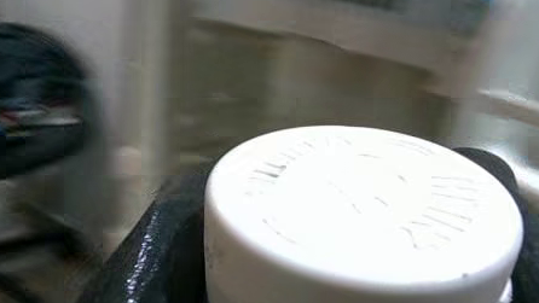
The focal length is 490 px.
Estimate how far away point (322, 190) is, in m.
0.063
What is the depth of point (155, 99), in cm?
62.2
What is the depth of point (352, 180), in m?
0.065
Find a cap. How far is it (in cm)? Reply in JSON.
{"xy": [363, 257], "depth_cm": 5.5}
